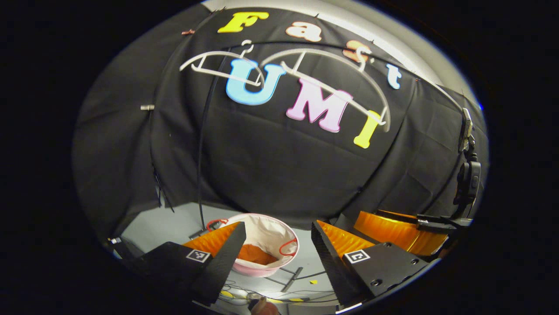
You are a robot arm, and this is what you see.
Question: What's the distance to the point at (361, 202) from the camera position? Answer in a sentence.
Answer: The distance between the lens and the point at (361, 202) is 101.0 cm.

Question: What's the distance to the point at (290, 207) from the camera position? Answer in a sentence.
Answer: The distance between the lens and the point at (290, 207) is 112.2 cm.

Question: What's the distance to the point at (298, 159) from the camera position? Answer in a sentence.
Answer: The distance between the lens and the point at (298, 159) is 89.4 cm.

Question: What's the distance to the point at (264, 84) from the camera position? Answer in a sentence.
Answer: The distance between the lens and the point at (264, 84) is 67.8 cm.

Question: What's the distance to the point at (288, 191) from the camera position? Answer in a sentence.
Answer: The distance between the lens and the point at (288, 191) is 102.5 cm.

